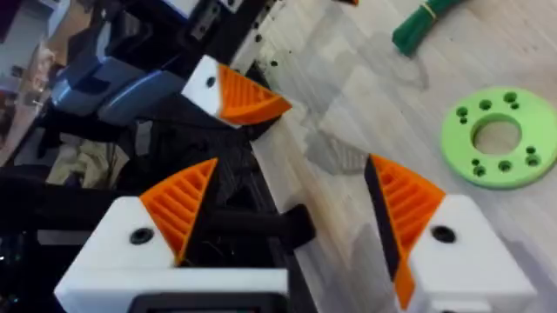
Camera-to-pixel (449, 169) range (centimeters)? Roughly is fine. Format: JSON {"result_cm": 31}
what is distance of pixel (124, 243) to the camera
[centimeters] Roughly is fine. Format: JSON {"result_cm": 14}
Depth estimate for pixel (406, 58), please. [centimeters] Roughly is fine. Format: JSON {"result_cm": 37}
